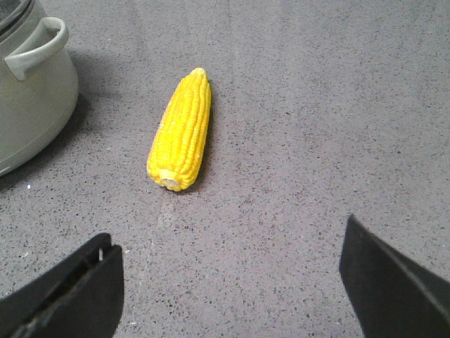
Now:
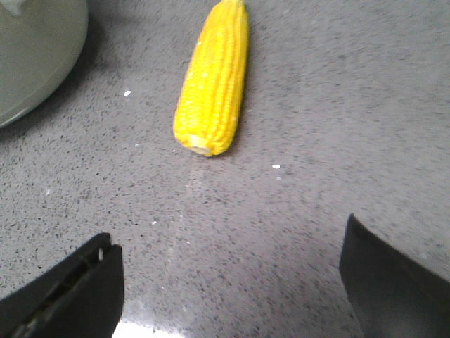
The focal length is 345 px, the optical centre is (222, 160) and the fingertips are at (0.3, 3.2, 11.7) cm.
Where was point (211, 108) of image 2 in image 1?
[178, 146]
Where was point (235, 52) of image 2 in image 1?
[199, 108]
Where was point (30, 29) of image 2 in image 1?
[30, 93]
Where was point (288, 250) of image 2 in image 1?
[249, 264]
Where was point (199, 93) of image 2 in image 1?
[168, 136]
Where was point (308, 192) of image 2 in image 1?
[264, 215]
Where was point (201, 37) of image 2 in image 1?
[171, 99]
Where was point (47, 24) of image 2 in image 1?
[45, 89]
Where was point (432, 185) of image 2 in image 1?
[367, 202]
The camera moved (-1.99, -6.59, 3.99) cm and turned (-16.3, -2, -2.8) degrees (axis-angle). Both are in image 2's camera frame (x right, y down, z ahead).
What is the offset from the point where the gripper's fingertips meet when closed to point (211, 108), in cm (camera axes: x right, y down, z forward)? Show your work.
Same point in image 1: (178, 146)
Lens distortion: small
With the camera's turn undone = (178, 146) rotated by (16.3, 2, 2.8) degrees = (191, 42)
Shift in y = 42 − 108 = -66 px
Pixels from centre = 42 − 160 = -118 px
Depth = (focal length × move down − pixels from centre × move ahead) ÷ shift = (345 × (-6.59) − (-118) × 3.99) ÷ (-66) = (-2273.55 − (-470.82)) ÷ (-66) = -1802.73 ÷ (-66) = 27.3 cm
Right of the camera = (x − centre x) × depth ÷ focal length = (211 − 222) × 27.3 ÷ 345 = -0.9 cm
Down from the camera = (y − centre y) × depth ÷ focal length = (108 − 160) × 27.3 ÷ 345 = -4.1 cm
From the fingertips = (right, down, depth) − fingertips = (-0.9, -4.1, 27.3) − (0.3, 3.2, 11.7) = (-1.2, -7.3, 15.6) cm
Between the fingers? no
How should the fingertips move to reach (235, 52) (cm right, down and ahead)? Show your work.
Same point in image 1: (199, 108)
Lens distortion: small
With the camera's turn undone = (199, 108) rotated by (16.3, 2, 2.8) degrees = (215, -1)
Shift in y = -1 − 52 = -53 px
Pixels from centre = -1 − 160 = -161 px
Depth = (focal length × move down − pixels from centre × move ahead) ÷ shift = (345 × (-6.59) − (-161) × 3.99) ÷ (-53) = (-2273.55 − (-642.39)) ÷ (-53) = -1631.16 ÷ (-53) = 30.8 cm
Right of the camera = (x − centre x) × depth ÷ focal length = (235 − 222) × 30.8 ÷ 345 = 1.2 cm
Down from the camera = (y − centre y) × depth ÷ focal length = (52 − 160) × 30.8 ÷ 345 = -9.6 cm
From the fingertips = (right, down, depth) − fingertips = (1.2, -9.6, 30.8) − (0.3, 3.2, 11.7) = (0.9, -12.8, 19.1) cm
Between the fingers? no
